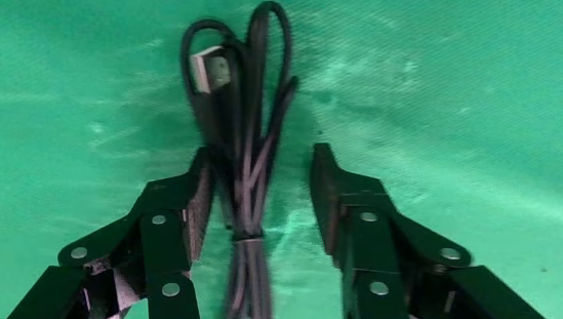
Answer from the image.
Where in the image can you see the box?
This photo doesn't show any box.
